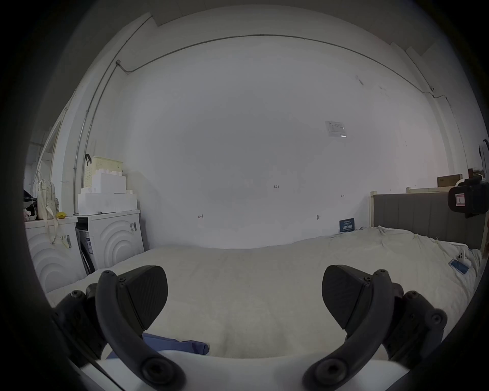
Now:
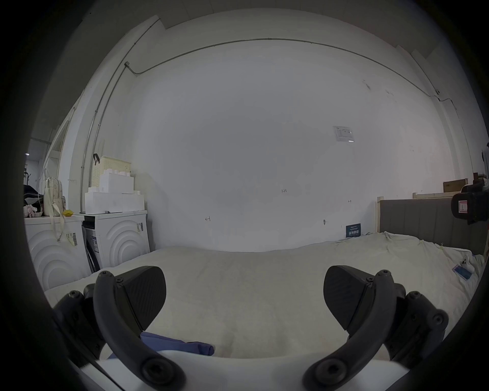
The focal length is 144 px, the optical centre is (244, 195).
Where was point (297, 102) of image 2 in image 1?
[289, 97]
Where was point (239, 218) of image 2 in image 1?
[232, 214]
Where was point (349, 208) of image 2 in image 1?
[342, 203]
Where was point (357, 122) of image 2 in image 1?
[349, 118]
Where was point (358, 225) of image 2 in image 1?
[352, 220]
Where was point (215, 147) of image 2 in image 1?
[206, 143]
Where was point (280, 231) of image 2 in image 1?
[273, 227]
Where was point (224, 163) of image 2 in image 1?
[215, 159]
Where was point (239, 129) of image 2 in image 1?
[230, 125]
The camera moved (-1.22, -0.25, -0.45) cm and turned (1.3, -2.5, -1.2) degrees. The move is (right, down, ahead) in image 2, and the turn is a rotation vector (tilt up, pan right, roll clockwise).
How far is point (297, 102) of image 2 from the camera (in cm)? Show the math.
In image 1: (289, 97)
Lens distortion: too large to triangulate
Estimated depth ≈ 115.0 cm
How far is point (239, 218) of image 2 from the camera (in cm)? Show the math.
In image 1: (232, 214)
Lens distortion: small
With the camera's turn undone = (232, 214) rotated by (-1.3, 2.5, 1.2) degrees = (238, 217)
Disparity in x = 238 - 239 = -1 px, too small to triangulate
Estimated depth ≈ 116.7 cm
